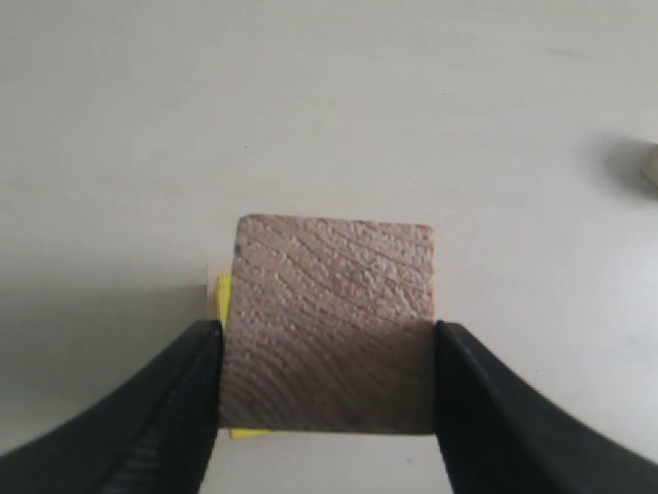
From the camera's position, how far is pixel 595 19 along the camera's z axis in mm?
479

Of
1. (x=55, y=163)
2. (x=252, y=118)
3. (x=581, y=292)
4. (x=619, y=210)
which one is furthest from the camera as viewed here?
(x=619, y=210)

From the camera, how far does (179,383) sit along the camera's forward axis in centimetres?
8.7

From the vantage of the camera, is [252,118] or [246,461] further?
[252,118]

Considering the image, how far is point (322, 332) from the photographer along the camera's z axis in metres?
0.110

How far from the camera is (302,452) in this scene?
67mm

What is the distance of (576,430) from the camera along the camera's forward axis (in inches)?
2.88

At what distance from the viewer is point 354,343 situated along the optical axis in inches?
4.05

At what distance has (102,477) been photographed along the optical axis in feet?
0.199

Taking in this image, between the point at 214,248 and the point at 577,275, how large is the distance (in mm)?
280

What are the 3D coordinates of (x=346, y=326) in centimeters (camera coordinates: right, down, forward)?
(0.4, 2.2, 11.1)

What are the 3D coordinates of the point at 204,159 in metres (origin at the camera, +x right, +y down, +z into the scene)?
(-0.086, -0.046, 0.355)

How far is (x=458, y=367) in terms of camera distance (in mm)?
98

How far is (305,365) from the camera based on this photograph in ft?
0.305

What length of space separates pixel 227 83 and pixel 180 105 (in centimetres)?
3.9

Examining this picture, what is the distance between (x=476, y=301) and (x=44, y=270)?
292 mm

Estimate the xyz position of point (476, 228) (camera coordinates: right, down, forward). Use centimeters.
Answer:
(11.6, 0.4, 39.2)

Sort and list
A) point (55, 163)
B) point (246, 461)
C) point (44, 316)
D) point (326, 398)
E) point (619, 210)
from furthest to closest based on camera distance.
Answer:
point (619, 210), point (55, 163), point (44, 316), point (326, 398), point (246, 461)

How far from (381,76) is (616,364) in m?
0.286

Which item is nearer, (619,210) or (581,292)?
(581,292)

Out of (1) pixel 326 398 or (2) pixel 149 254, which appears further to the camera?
(2) pixel 149 254

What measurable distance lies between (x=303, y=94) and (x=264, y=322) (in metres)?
0.302

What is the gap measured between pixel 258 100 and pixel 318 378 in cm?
31.5
